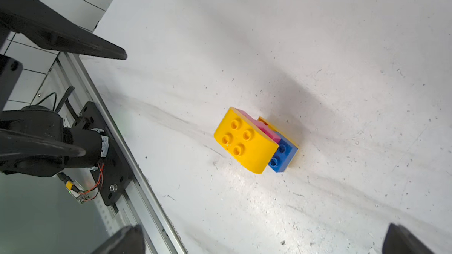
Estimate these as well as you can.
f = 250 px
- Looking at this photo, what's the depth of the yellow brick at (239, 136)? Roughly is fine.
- It's roughly 24 cm from the lens.
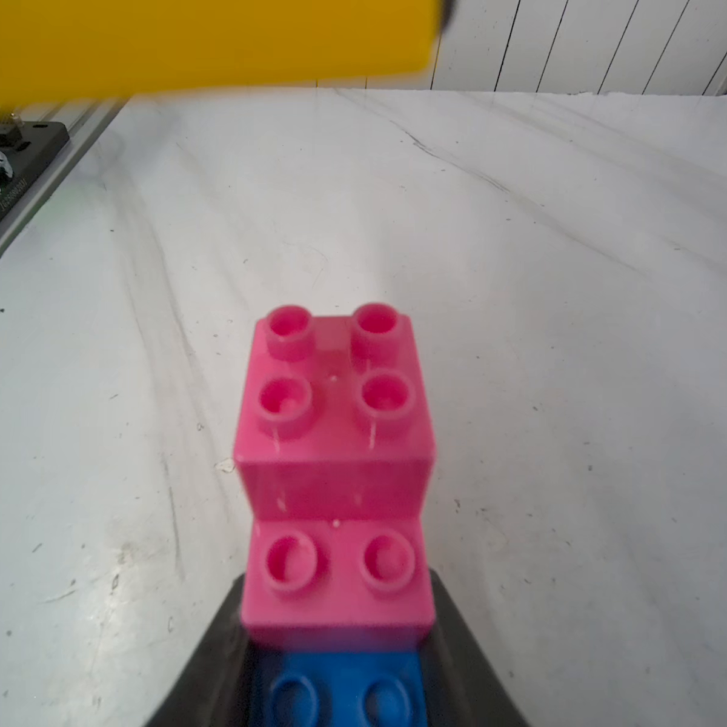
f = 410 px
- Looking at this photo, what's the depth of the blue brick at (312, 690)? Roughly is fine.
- It's roughly 7 cm from the lens.
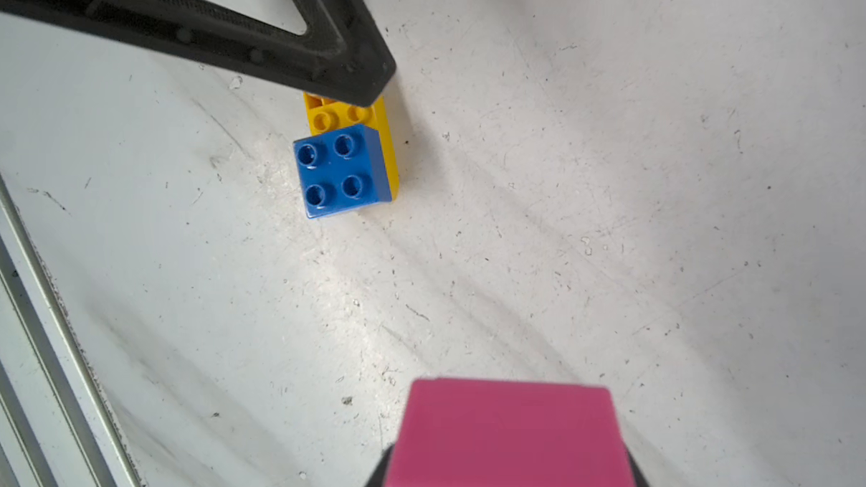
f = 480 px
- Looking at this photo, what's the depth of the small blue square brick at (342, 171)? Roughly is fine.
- It's roughly 20 cm from the lens.
